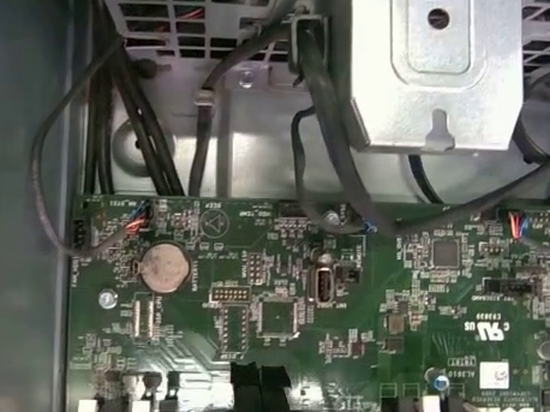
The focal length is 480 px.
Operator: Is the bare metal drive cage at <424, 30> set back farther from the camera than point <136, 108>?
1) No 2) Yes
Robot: 1
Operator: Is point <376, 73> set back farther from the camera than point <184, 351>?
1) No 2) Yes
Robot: 1
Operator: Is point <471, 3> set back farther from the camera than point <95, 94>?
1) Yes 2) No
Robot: 2
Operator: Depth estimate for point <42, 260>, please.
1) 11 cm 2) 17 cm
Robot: 2
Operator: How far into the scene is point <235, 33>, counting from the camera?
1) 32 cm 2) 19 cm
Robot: 2
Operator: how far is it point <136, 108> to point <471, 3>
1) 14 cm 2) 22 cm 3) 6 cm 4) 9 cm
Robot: 1
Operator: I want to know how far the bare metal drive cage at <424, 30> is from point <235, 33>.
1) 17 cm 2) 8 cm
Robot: 2
